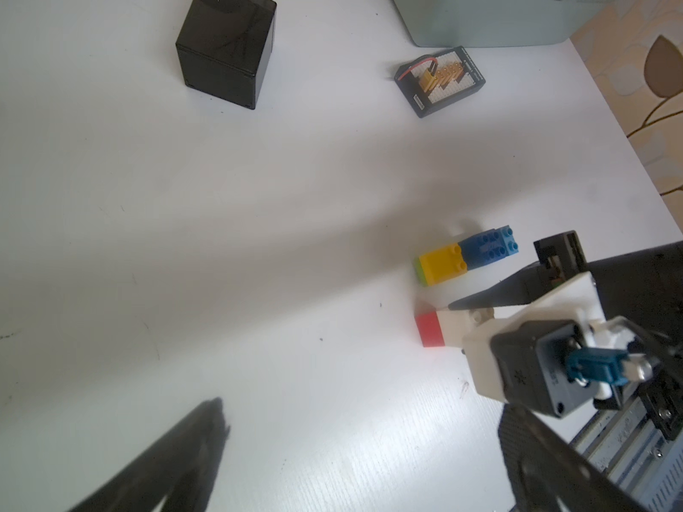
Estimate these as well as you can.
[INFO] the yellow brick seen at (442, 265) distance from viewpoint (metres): 0.29
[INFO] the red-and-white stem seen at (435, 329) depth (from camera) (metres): 0.28
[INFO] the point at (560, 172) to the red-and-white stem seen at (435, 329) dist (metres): 0.37
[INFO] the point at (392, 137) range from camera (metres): 0.36
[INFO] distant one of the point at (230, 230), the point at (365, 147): point at (365, 147)
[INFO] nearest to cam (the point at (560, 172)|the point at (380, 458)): point at (380, 458)
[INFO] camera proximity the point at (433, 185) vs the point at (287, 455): point at (287, 455)
